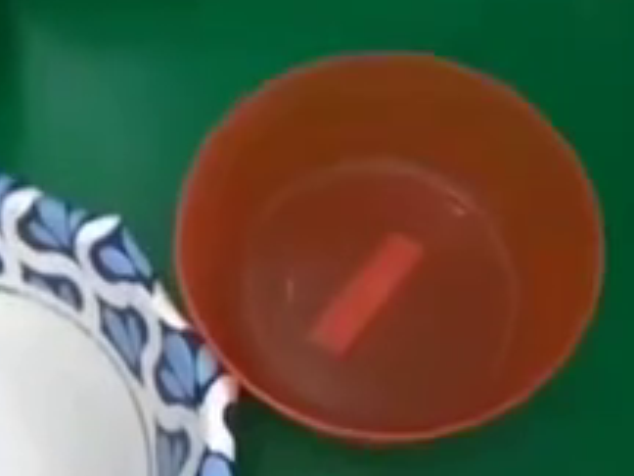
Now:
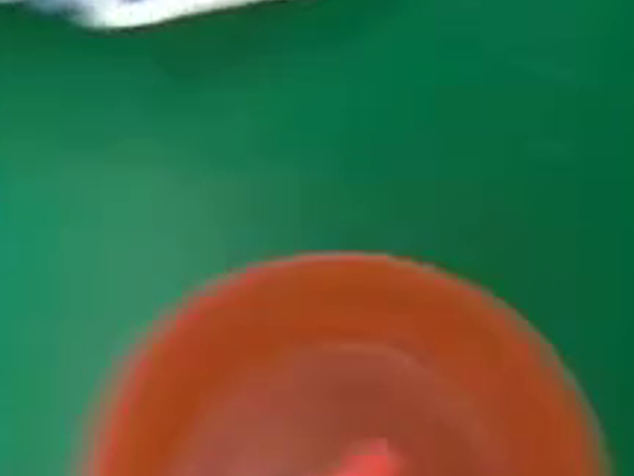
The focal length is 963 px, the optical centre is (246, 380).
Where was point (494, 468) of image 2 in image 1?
[514, 229]
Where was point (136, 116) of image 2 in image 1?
[166, 12]
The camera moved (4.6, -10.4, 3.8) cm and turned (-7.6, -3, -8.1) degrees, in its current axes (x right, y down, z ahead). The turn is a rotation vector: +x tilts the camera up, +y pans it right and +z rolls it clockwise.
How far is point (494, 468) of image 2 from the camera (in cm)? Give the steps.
In image 1: (514, 229)
Lens distortion: small
Corrected for the turn = (514, 229) rotated by (7.6, 3, 8.1) degrees = (606, 137)
Parallax in y = 137 - 468 = -331 px
Pixels from centre = 137 - 380 = -243 px
Depth = (focal length × move down - pixels from centre × move ahead) / parallax = (963 × (-10.4) - (-243) × 3.8) / (-331) = (-10015.2 - (-923.4)) / (-331) = -9091.8 / (-331) = 27.5 cm
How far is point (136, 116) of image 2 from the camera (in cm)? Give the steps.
In image 1: (166, 12)
Lens distortion: small
Corrected for the turn = (166, 12) rotated by (7.6, 3, 8.1) degrees = (278, -147)
Parallax in y = -147 - 116 = -263 px
Pixels from centre = -147 - 380 = -527 px
Depth = (focal length × move down - pixels from centre × move ahead) / parallax = (963 × (-10.4) - (-527) × 3.8) / (-263) = (-10015.2 - (-2002.6)) / (-263) = -8012.6 / (-263) = 30.5 cm
